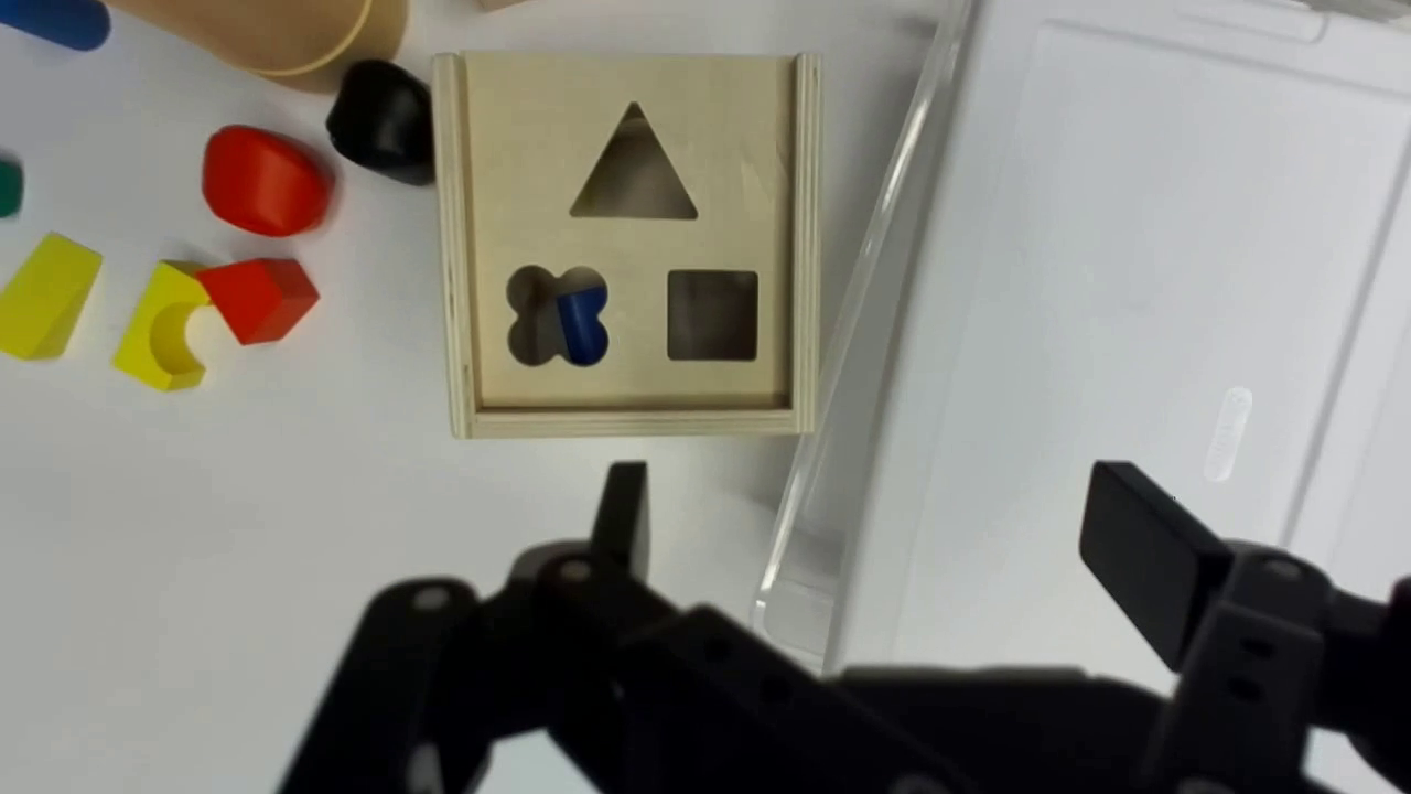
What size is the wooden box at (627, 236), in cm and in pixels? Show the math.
Real size ≈ 14.1 cm
Edge pixels: (627, 55), (629, 435)
Size in pixels = √((629 − 627)² + (435 − 55)²) = 380 px
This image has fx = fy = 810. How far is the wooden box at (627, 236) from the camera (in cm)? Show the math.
Distance from the camera = focal length × real size ÷ size in pixels = 810 × 14.1 ÷ 380 = 30.1 cm
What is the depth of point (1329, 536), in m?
0.347
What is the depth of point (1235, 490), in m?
0.345
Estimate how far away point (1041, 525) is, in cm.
34.7
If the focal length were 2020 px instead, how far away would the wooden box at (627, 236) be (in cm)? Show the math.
Distance from the camera = focal length × real size ÷ size in pixels = 2020 × 14.1 ÷ 380 = 75.0 cm
